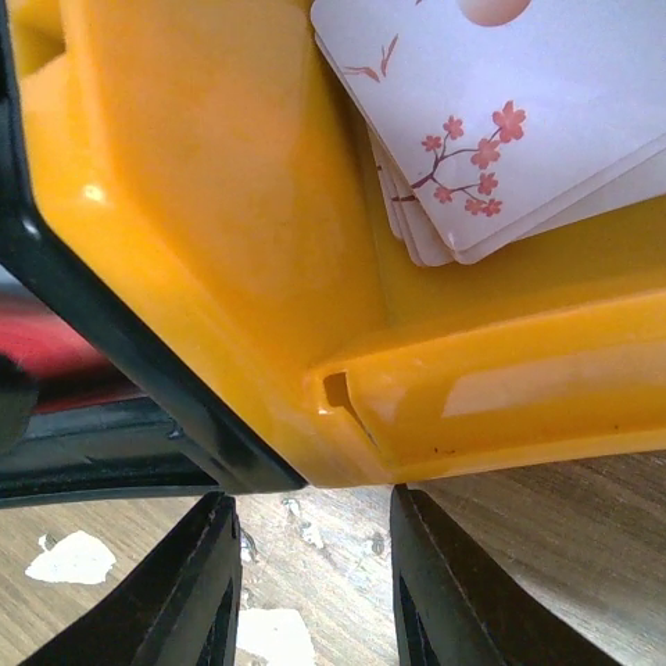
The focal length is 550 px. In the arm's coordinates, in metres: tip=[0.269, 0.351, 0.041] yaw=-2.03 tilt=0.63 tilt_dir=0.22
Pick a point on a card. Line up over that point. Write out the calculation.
Card: pixel (507, 114)
Going straight down, the gripper lands at: (370, 482)
Offset right in the image ≈ 0.033 m
Offset up in the image ≈ 0.070 m
Image right, in the arm's axes = (cos(yaw), sin(yaw)) = (cos(-2.03), sin(-2.03)) = (-0.443, -0.896)
Image up, in the arm's axes = (-sin(yaw), cos(yaw)) = (0.896, -0.443)
Move = offset right × image right + offset up × image up = 0.033 × (-0.443, -0.896) + 0.070 × (0.896, -0.443) = (0.048, -0.061) m
Goal = tip + move = (0.269, 0.351) + (0.048, -0.061) = (0.317, 0.290) m
Distance to move = √(0.048² + (-0.061)²) = 0.078 m
Lined up to begin with (within 0.02 m)? 0.078 ≥ 0.02, so no
